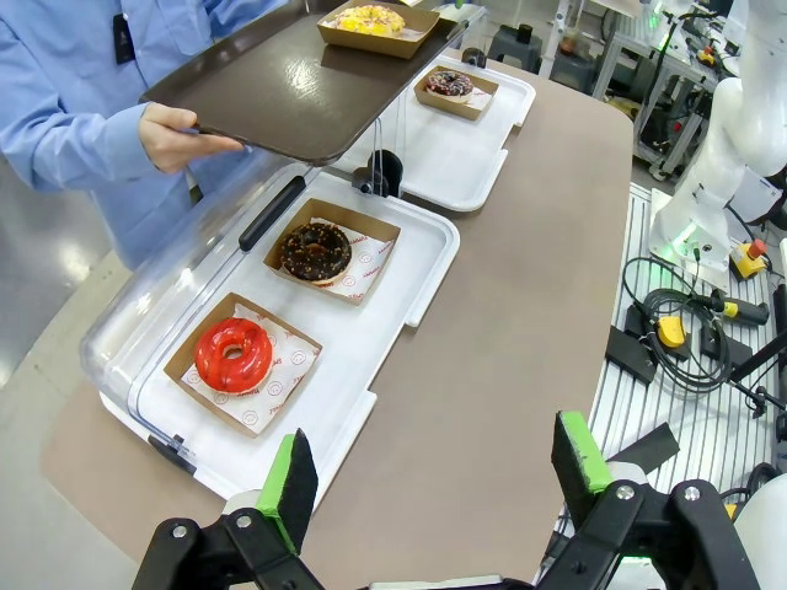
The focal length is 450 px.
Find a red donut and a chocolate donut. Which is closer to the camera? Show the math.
Red donut: pixel (234, 355), depth ~ 49.1 cm
Chocolate donut: pixel (312, 250), depth ~ 57.1 cm
Depths: 49.1 < 57.1
Closer: red donut
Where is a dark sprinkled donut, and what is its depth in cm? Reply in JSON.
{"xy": [449, 85], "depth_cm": 80.3}
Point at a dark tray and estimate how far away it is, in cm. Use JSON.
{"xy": [271, 92], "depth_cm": 47.8}
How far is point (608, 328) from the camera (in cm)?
57.8
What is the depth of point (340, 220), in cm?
61.9
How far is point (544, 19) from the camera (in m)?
2.91
